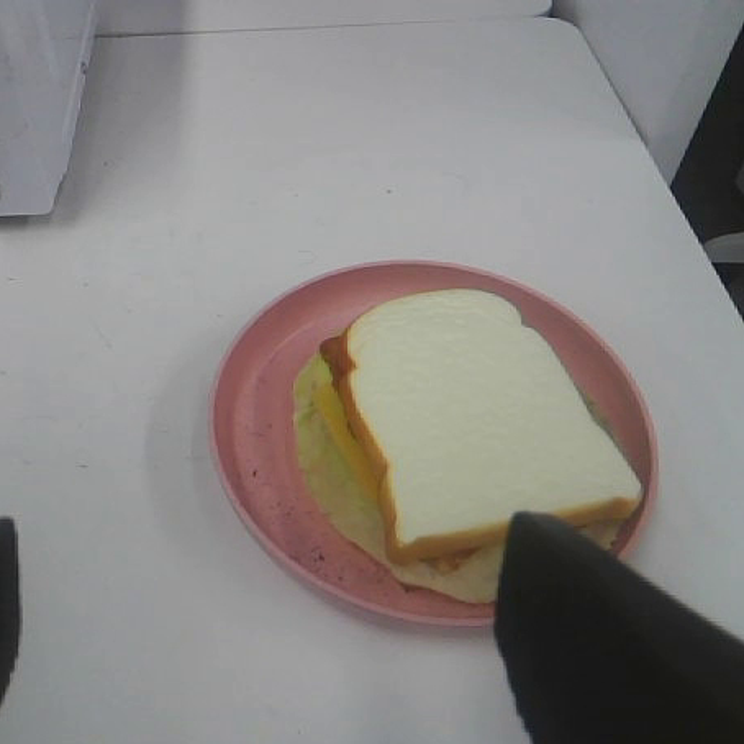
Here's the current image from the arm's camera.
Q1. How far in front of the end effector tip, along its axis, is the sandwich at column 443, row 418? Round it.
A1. 23 centimeters

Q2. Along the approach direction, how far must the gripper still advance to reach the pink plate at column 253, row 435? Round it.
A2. 27 centimeters

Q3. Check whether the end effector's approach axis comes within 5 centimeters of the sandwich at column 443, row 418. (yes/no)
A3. no

